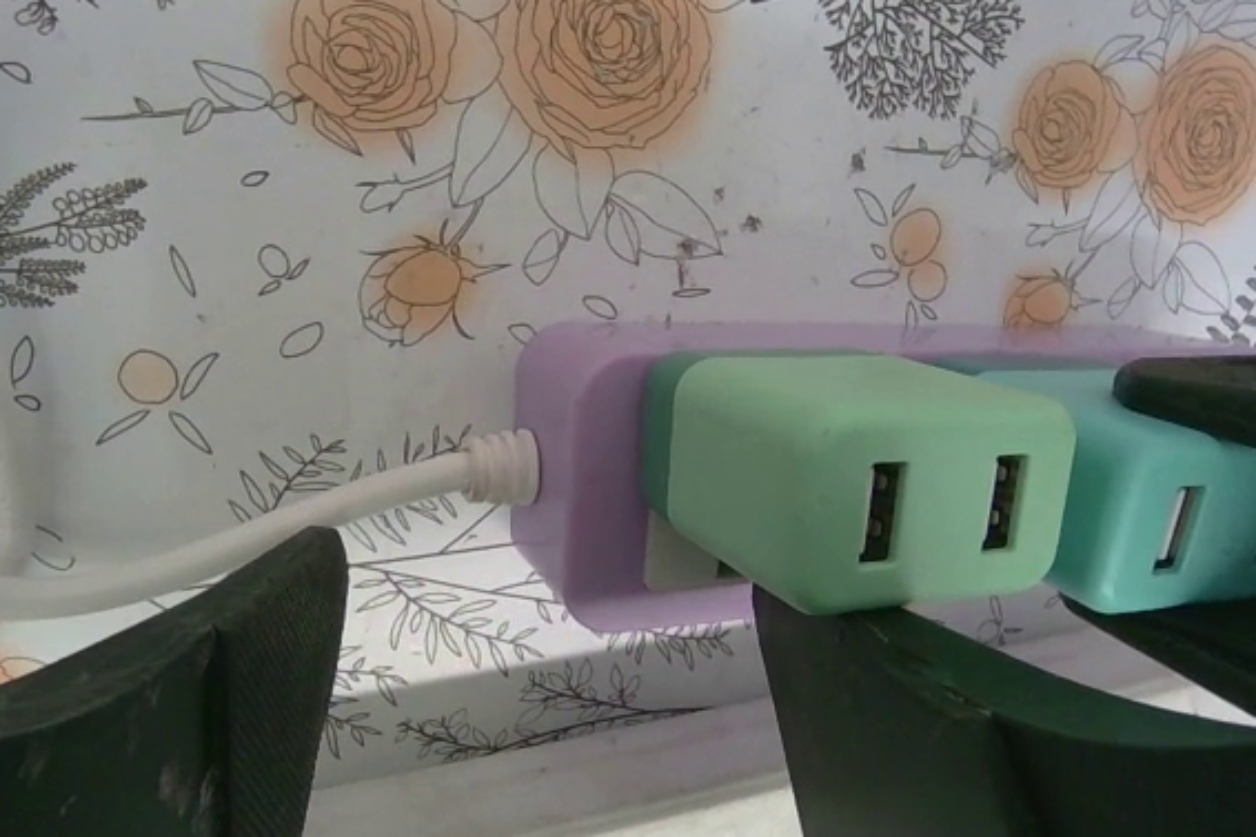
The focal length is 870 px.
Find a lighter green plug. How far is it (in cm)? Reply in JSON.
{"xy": [862, 478], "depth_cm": 9.7}
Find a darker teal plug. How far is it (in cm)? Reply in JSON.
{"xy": [1150, 531], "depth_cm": 11.1}
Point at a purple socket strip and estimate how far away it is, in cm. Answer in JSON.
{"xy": [586, 487], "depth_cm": 13.4}
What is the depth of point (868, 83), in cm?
16.9
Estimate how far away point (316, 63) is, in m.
0.140
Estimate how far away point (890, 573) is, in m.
0.102
